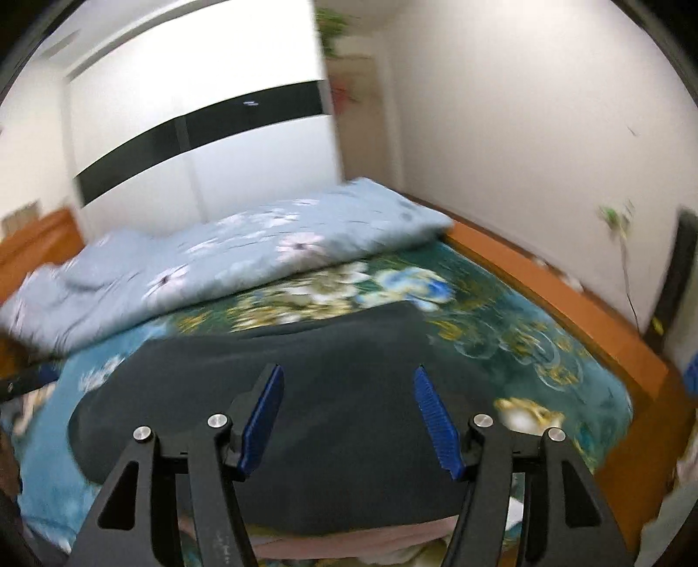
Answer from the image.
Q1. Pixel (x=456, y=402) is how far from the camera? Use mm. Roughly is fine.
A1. 84mm.

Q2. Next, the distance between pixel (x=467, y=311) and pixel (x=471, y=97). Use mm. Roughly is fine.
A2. 2031mm.

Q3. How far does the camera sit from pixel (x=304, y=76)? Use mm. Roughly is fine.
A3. 1349mm.

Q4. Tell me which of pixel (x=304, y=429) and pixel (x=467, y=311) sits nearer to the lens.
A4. Pixel (x=304, y=429).

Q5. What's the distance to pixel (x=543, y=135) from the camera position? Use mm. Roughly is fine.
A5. 1050mm.

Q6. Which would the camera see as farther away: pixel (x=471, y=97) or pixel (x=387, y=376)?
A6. Pixel (x=471, y=97).

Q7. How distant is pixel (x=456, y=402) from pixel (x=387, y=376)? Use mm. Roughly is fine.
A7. 104mm.

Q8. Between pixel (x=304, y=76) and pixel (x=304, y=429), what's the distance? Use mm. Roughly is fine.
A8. 2038mm.

